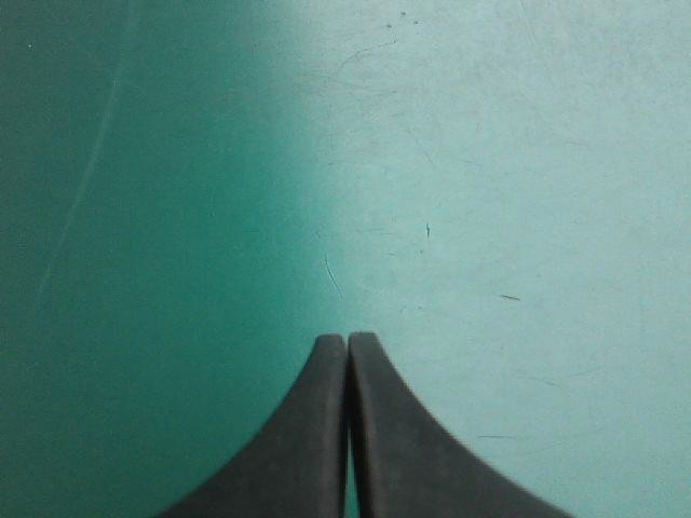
Measured point to point, the surface at (x=151, y=376) and the surface at (x=34, y=144) are 15.4 cm apart.
The estimated depth of the surface at (x=91, y=383) from the camera is 25.0 cm.
Measured in 3D, the distance from the surface at (x=455, y=28) to the surface at (x=159, y=431) is 27.3 cm.
Relative to the camera, the surface at (x=151, y=376) sits at a depth of 25.0 cm.
